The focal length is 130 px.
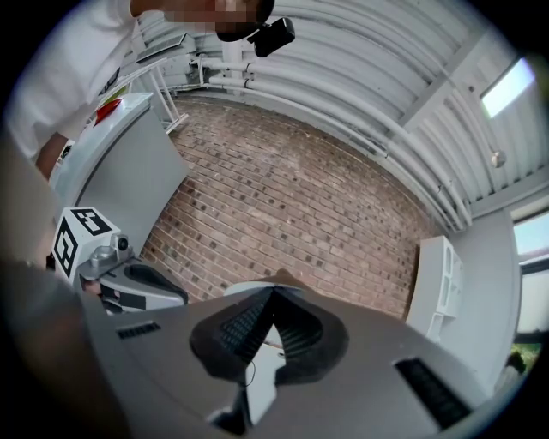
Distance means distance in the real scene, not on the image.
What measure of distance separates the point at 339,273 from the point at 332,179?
2.337ft

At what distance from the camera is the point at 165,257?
2.179ft

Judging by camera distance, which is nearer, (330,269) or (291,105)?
(330,269)

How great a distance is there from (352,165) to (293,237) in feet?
3.046

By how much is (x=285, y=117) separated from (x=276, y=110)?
0.517 feet

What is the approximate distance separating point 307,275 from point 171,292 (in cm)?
76.1

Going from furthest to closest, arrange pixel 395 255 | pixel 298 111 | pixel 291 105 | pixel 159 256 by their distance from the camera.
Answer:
pixel 298 111, pixel 291 105, pixel 395 255, pixel 159 256

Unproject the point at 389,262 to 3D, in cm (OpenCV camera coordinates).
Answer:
(96.2, 36.3, 85.6)

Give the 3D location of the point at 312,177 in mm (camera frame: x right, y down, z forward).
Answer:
(285, -332, 954)

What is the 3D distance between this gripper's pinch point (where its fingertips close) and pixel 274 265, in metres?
0.677

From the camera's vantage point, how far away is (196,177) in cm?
83.5

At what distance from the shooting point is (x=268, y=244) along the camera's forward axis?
0.774m

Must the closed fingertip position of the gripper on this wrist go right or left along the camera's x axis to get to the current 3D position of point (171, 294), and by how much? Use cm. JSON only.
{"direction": "left", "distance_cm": 11.3}

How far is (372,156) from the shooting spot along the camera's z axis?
1.175 meters

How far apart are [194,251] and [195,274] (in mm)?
140

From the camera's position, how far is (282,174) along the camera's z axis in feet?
3.024

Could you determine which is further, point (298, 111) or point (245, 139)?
point (298, 111)

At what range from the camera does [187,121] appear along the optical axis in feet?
3.291

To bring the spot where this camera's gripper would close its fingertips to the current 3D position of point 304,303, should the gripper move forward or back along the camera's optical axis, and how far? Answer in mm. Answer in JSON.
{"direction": "back", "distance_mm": 32}

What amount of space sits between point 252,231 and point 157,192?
2.016 ft

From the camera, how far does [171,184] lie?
66.3 cm

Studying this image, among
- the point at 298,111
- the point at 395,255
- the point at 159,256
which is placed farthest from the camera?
the point at 298,111

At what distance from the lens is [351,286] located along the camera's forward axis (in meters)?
0.768

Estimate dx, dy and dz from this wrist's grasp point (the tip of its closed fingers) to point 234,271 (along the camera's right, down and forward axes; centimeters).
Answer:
(-23.3, 24.8, 60.2)

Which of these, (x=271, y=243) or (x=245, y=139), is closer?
(x=271, y=243)

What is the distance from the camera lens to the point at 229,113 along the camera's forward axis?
1.078 meters

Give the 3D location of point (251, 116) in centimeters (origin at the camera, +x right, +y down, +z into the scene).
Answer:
(-24.3, -104.7, 109.1)
